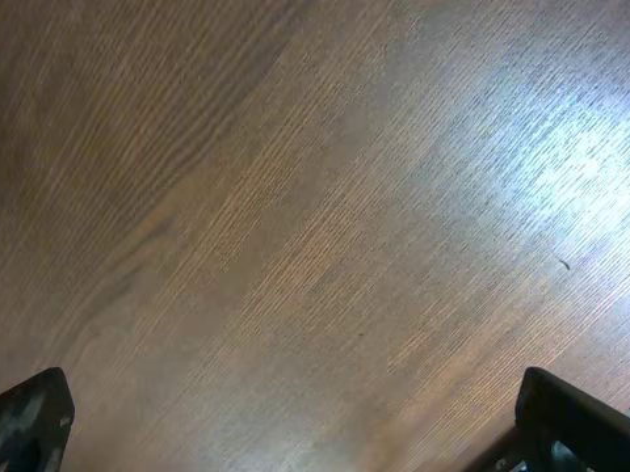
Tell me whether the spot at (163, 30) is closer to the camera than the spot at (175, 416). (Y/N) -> Y
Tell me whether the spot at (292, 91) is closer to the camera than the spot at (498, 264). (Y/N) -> Y
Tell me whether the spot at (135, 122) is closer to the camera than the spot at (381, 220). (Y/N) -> Y
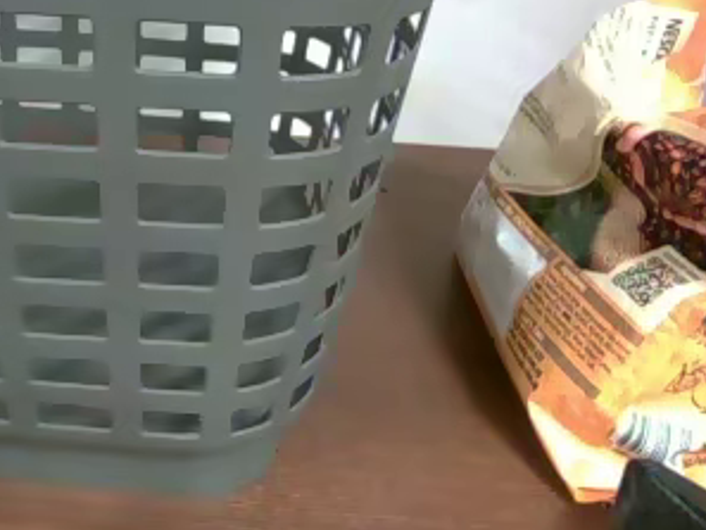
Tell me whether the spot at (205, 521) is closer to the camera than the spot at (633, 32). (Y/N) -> Y
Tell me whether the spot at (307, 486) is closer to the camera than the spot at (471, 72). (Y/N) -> Y
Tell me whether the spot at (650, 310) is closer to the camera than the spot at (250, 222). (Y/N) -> N
